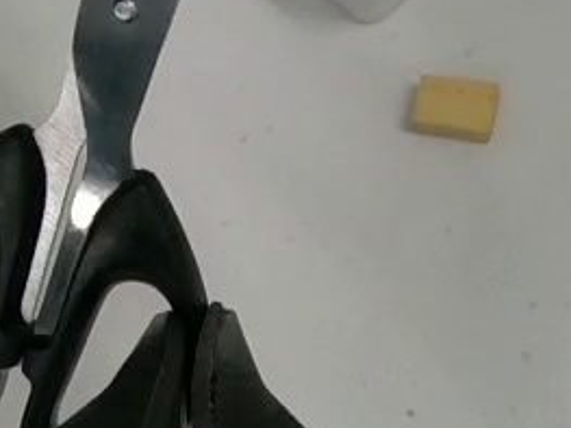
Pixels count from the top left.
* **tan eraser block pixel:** x=454, y=105
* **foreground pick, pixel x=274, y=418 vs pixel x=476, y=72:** Pixel x=274, y=418.
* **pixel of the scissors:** x=85, y=185
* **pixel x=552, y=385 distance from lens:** 326 mm.
